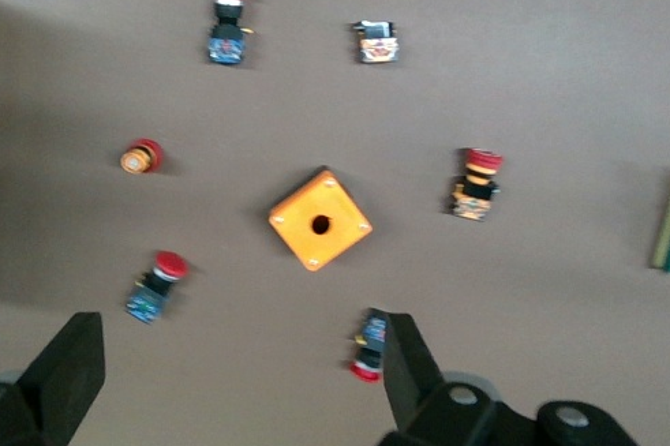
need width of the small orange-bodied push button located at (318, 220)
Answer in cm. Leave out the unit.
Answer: 8.2
